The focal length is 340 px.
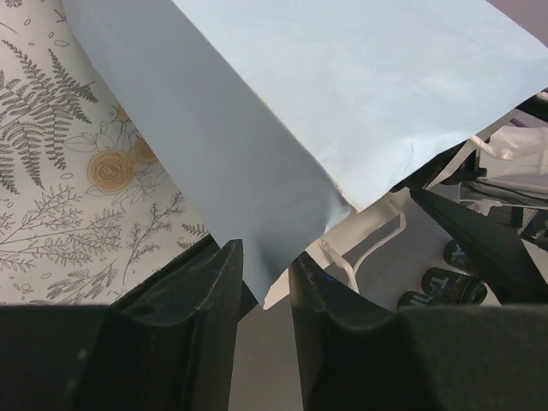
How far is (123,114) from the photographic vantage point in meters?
0.303

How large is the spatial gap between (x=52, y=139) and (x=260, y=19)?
223mm

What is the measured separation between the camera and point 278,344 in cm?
50.4

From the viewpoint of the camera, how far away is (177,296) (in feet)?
0.275

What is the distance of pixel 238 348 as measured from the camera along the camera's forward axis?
17.89 inches

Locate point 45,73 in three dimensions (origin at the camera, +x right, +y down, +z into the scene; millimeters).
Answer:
(-175, -107, 262)

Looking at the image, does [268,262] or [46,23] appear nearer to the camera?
[268,262]

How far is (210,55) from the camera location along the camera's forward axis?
0.131 meters

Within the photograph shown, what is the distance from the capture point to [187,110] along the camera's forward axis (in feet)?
0.528

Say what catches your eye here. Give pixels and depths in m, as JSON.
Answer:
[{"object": "table", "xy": [51, 170], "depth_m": 0.278}]

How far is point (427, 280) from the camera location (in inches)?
28.69

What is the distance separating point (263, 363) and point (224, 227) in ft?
1.266

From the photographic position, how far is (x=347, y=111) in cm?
12.1

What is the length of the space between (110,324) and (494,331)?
0.124 ft

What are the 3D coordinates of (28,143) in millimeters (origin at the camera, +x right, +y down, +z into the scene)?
(-190, -52, 265)

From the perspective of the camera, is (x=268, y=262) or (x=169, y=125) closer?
(x=268, y=262)

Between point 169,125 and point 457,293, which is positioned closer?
point 169,125
